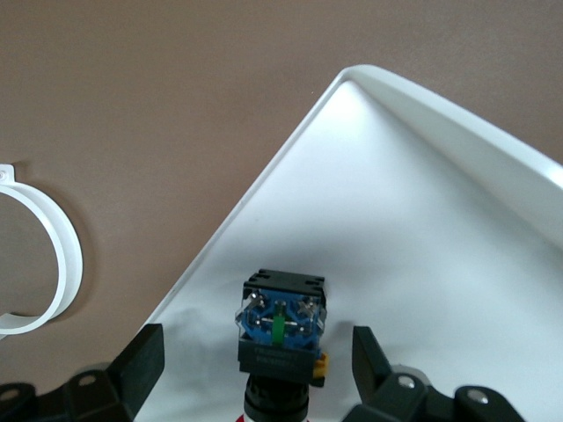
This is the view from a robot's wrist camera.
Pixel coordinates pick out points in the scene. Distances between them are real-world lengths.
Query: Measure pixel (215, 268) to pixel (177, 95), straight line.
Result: 7.9 inches
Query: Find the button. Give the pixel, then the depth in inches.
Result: (280, 338), 5.5 inches
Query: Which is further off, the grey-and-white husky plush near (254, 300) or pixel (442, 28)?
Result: no grey-and-white husky plush visible
